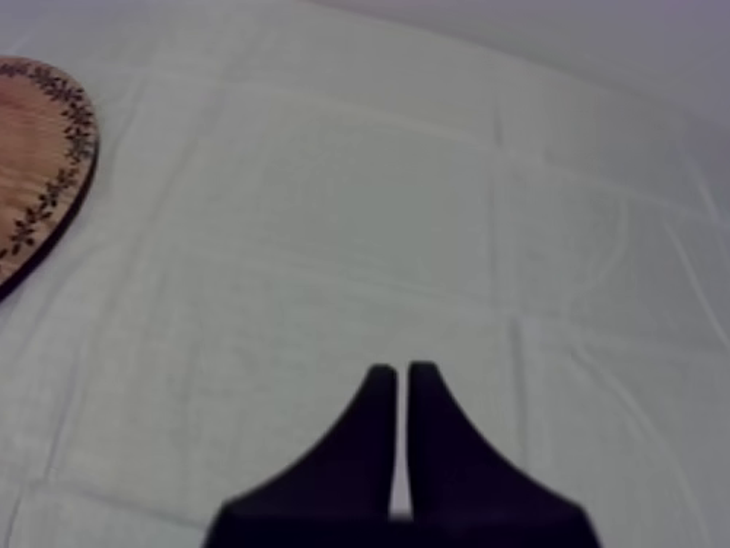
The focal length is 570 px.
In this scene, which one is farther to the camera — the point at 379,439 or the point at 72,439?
the point at 72,439

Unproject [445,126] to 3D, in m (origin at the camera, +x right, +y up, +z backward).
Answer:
(0.068, 0.127, -0.473)

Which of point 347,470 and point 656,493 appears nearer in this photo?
point 347,470

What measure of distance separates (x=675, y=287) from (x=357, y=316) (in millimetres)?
254

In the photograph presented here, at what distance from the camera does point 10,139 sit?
1.210ft

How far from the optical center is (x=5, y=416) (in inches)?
9.62

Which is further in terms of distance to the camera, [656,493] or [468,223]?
[468,223]

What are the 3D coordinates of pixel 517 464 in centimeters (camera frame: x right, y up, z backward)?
(7.9, -10.0, -27.8)

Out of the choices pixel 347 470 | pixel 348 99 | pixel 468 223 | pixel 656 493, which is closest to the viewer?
pixel 347 470

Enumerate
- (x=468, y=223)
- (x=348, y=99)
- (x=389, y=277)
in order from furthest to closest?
1. (x=348, y=99)
2. (x=468, y=223)
3. (x=389, y=277)

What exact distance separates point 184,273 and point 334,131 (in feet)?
0.590

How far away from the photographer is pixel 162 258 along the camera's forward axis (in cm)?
32.9

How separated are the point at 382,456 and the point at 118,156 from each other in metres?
0.374

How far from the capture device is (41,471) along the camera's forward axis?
0.759ft

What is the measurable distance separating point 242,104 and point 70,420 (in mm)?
288

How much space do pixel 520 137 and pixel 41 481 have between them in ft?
1.484

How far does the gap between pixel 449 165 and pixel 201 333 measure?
0.238 m

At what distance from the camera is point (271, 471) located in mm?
255

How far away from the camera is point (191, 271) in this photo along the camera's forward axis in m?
0.326

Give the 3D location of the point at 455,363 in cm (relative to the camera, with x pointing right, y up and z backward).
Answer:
(5.1, -5.1, -31.7)

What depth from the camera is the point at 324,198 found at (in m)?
0.388

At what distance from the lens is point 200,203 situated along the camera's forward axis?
1.199 feet

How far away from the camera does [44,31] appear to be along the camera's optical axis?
19.00 inches
